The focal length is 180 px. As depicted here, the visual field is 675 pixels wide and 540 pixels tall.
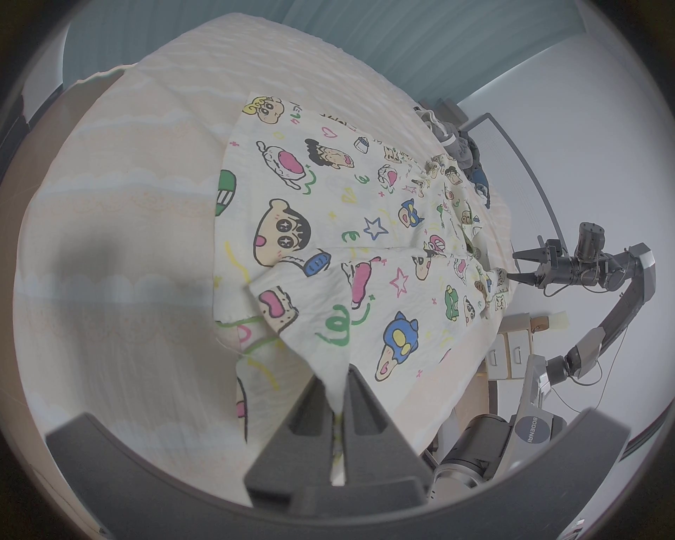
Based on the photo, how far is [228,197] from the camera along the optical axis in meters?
0.10

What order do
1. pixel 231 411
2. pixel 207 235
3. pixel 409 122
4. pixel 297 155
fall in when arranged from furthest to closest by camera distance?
pixel 409 122 → pixel 297 155 → pixel 207 235 → pixel 231 411

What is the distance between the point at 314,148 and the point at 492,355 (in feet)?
5.33

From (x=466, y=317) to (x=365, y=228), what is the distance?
0.19 metres

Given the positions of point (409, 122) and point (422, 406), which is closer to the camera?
point (422, 406)

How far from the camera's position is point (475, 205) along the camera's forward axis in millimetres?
571

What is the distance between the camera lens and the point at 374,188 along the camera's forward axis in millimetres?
196

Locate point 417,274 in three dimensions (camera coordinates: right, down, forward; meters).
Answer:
(0.074, 0.005, 0.159)

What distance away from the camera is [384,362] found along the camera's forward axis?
11.4 cm

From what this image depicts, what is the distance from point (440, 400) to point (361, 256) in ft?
0.63

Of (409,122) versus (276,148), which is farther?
(409,122)

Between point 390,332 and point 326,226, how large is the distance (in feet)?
0.30

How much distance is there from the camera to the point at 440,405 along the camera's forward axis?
0.16 meters

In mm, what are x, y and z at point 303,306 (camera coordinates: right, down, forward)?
(-16, 18, 88)

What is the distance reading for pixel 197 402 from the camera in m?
0.07

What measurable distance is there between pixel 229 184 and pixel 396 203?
0.18 meters

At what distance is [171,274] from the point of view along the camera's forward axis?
79mm

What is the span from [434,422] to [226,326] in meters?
0.23

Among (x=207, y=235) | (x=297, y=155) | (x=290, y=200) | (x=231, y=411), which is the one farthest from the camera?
(x=297, y=155)

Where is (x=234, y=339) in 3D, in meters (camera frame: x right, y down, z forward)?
(-0.055, 0.038, 0.087)

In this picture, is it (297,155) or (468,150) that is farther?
(468,150)

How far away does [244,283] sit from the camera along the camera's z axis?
0.308 feet

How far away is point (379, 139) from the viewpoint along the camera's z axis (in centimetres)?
27.1
